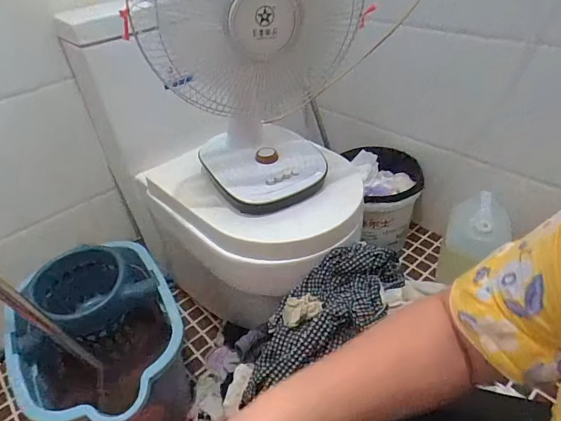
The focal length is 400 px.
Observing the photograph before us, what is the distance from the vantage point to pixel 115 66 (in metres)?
0.86

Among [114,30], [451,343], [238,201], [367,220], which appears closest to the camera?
[451,343]

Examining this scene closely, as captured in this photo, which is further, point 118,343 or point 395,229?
point 395,229

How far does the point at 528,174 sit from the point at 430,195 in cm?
23.6

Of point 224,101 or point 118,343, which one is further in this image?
point 118,343

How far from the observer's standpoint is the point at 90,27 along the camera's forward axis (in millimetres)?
774

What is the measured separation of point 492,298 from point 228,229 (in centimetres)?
47.1

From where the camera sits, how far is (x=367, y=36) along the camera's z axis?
708 millimetres

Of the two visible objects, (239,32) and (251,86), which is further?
(251,86)

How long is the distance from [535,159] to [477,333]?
82.5 cm

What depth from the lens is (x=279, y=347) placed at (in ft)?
2.12

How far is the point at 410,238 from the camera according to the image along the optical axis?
4.046ft

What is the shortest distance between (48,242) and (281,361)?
759 millimetres

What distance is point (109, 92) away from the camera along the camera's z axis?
0.95 metres

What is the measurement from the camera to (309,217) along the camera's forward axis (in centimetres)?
75.6

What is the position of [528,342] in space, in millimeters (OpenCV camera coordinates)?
(190, 101, 308)

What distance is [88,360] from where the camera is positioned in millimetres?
756

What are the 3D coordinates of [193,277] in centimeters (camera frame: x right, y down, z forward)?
(-27.0, 20.7, 124.9)

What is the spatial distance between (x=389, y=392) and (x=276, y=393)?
3.77 inches

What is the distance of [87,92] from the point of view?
95.8cm

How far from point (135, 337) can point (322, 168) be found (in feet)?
1.72

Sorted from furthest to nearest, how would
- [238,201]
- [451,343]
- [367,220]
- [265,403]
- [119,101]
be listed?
[367,220]
[119,101]
[238,201]
[451,343]
[265,403]

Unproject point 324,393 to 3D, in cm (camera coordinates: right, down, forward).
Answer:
(3.6, 14.7, 32.4)
